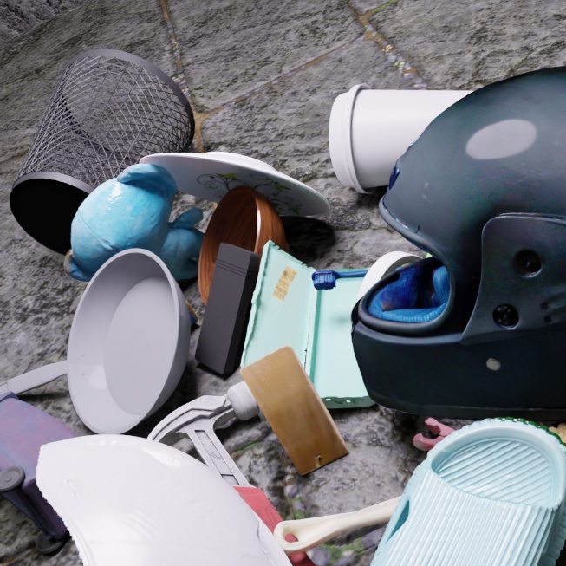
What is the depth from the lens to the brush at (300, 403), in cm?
70.3
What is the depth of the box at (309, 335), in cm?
79.5
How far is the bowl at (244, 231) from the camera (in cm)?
92.4
